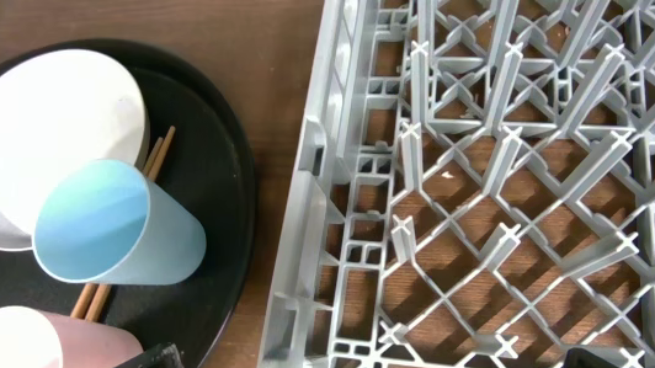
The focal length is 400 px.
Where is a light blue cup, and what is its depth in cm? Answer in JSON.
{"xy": [120, 235], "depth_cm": 28.5}
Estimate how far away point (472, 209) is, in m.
0.294
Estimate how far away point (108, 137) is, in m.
0.356
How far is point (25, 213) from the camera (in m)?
0.345
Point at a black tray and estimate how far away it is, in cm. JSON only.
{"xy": [177, 314], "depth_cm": 29.9}
